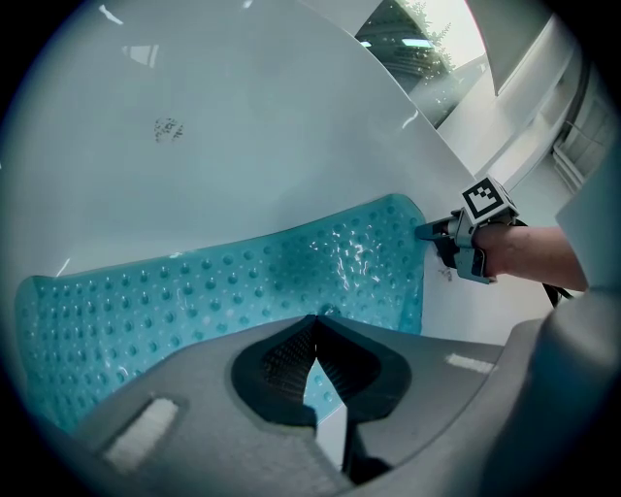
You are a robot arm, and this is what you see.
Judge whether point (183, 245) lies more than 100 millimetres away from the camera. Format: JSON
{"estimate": true}
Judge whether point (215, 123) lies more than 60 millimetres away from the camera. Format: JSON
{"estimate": true}
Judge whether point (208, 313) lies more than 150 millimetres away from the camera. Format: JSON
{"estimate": true}
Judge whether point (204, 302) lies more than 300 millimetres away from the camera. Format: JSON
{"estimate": false}
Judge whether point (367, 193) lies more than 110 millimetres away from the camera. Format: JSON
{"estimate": true}
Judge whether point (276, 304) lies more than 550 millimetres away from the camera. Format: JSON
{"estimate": false}
